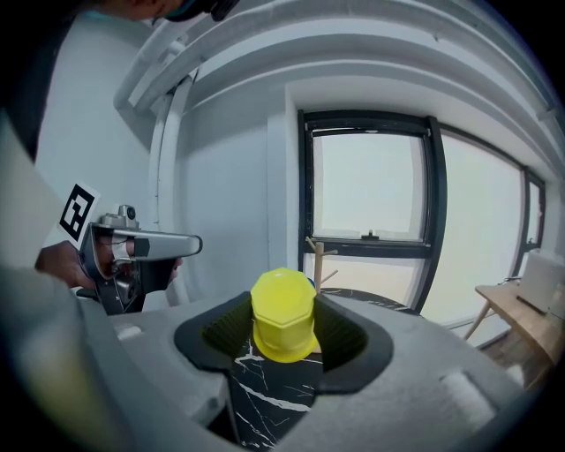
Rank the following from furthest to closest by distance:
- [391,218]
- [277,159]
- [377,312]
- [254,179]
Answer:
[391,218], [254,179], [277,159], [377,312]

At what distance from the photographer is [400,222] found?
729mm

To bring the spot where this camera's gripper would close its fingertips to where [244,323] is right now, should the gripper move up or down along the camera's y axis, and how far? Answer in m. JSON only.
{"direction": "down", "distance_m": 0.022}

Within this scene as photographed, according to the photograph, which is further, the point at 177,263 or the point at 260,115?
the point at 260,115

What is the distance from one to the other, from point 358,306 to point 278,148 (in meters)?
0.623

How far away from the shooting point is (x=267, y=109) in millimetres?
540

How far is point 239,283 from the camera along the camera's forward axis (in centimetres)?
74.8

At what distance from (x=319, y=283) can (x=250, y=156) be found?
2.074ft

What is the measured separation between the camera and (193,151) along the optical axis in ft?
2.398

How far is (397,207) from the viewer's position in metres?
0.722

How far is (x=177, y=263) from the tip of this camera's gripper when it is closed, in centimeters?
14.4

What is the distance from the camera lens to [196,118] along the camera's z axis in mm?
696

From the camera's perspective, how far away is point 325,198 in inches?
34.17

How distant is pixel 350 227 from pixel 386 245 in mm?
260

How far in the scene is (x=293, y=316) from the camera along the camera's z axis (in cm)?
8.7

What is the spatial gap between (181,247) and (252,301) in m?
0.101

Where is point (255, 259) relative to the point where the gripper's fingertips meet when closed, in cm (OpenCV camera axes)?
(-14.3, 12.5, 57.7)

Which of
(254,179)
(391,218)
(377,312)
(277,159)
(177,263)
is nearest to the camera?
(377,312)

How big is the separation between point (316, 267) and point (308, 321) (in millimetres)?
267

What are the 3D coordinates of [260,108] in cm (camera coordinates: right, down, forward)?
(-12.1, -61.7, 55.6)

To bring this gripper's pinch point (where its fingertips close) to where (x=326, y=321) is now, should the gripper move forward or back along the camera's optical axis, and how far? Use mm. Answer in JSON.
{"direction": "back", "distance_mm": 25}

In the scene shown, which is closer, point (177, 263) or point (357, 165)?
point (177, 263)

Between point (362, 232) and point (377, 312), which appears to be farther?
point (362, 232)

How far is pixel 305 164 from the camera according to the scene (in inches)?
30.53

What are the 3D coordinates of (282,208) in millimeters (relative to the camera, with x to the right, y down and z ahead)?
(-5, -77, 578)

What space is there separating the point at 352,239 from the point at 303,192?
0.447 meters

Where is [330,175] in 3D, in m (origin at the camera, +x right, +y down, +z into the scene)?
(0.310, -0.341, 0.831)
